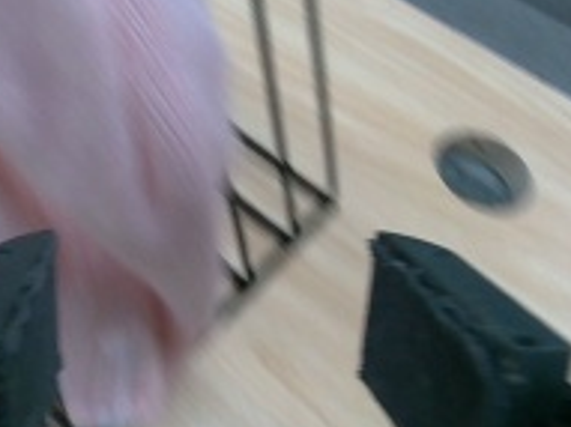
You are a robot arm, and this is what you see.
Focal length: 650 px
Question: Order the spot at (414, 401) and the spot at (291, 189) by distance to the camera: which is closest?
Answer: The closer one is the spot at (414, 401).

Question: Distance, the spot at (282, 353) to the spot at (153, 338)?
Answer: Around 8.0 cm.

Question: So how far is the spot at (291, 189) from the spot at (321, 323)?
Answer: I'd say 6.4 cm.

